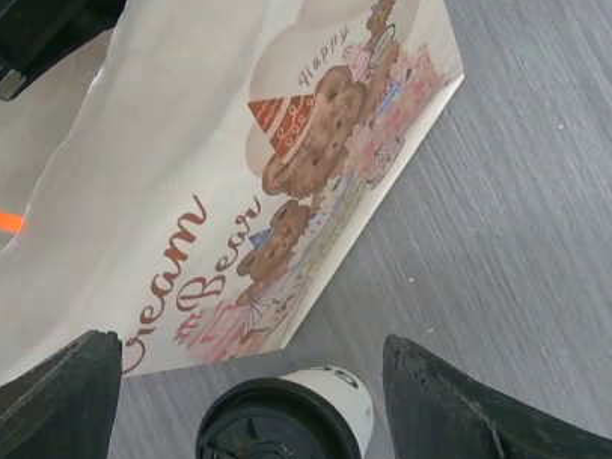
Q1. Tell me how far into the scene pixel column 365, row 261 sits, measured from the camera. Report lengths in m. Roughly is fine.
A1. Somewhere near 0.39 m.

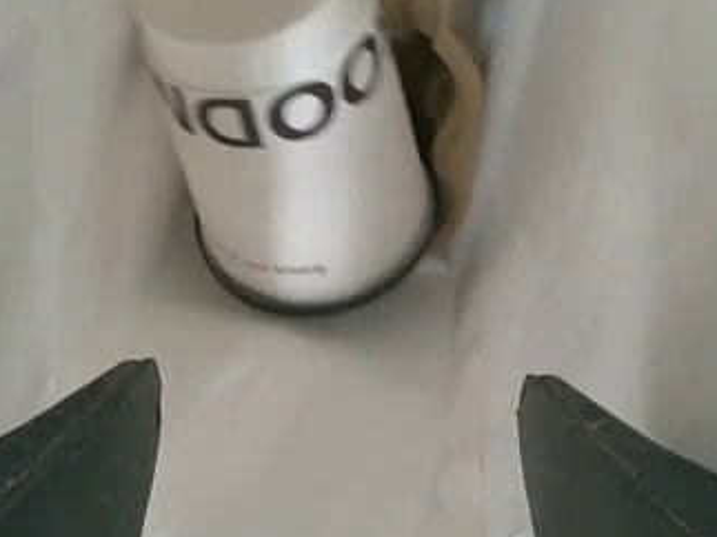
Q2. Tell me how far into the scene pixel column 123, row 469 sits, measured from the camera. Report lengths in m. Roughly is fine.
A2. Somewhere near 0.13 m.

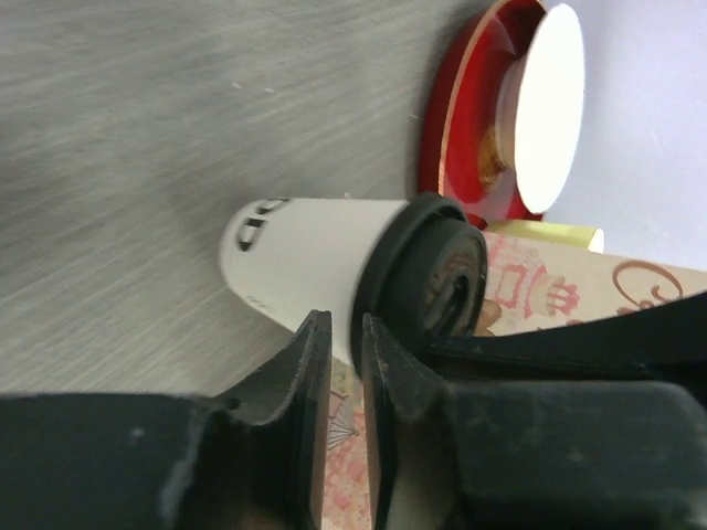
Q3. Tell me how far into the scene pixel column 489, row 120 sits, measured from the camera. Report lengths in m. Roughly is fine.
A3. Somewhere near 0.44 m.

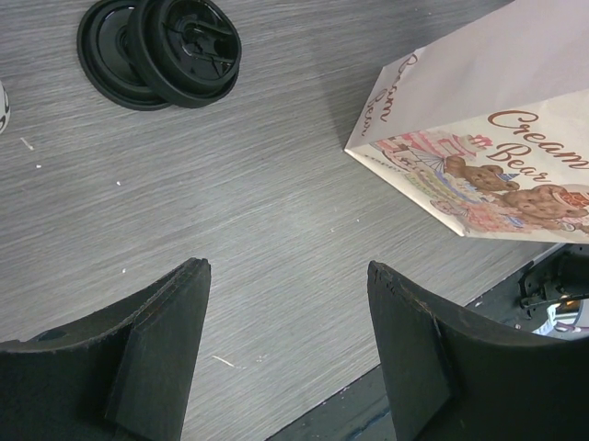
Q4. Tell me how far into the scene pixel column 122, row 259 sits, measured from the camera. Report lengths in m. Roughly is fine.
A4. Somewhere near 0.30 m.

